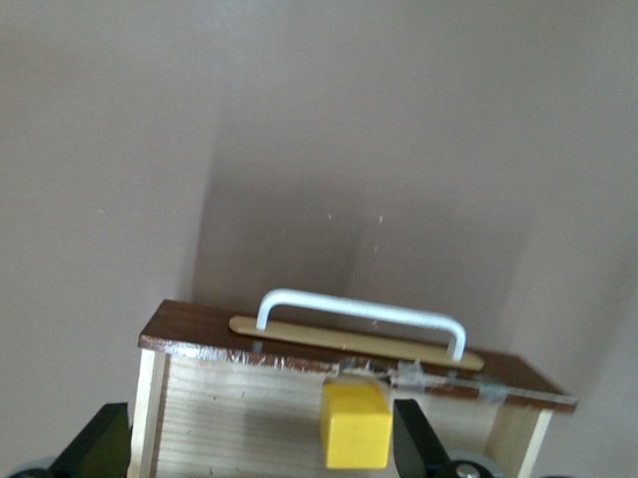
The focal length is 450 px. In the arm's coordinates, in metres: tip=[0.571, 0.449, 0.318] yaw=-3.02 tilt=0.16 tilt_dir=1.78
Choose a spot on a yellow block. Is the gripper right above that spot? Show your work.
Yellow block: at (354, 412)
Spot straight below the gripper: (274, 218)
Gap right in the picture ≈ 0.060 m
Gap up in the picture ≈ -0.115 m
Picture right, in the arm's axes = (cos(yaw), sin(yaw)) = (cos(-3.02), sin(-3.02)) = (-0.993, -0.121)
Picture up, in the arm's axes = (-sin(yaw), cos(yaw)) = (0.121, -0.993)
Move = gap right × picture right + gap up × picture up = 0.060 × (-0.993, -0.121) + (-0.115) × (0.121, -0.993) = (-0.073, 0.107) m
Target = tip + move = (0.571, 0.449) + (-0.073, 0.107) = (0.498, 0.556) m
Distance to move = √((-0.073)² + 0.107²) = 0.130 m
Lined up (within 0.02 m)? 0.130 ≥ 0.02, so no
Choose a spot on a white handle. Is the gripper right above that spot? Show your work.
White handle: at (301, 299)
Spot straight below the gripper: (274, 218)
Gap right in the picture ≈ 0.022 m
Gap up in the picture ≈ -0.030 m
Picture right, in the arm's axes = (cos(yaw), sin(yaw)) = (cos(-3.02), sin(-3.02)) = (-0.993, -0.121)
Picture up, in the arm's axes = (-sin(yaw), cos(yaw)) = (0.121, -0.993)
Move = gap right × picture right + gap up × picture up = 0.022 × (-0.993, -0.121) + (-0.030) × (0.121, -0.993) = (-0.025, 0.027) m
Target = tip + move = (0.571, 0.449) + (-0.025, 0.027) = (0.546, 0.476) m
Distance to move = √((-0.025)² + 0.027²) = 0.037 m
Lined up (within 0.02 m)? 0.037 ≥ 0.02, so no
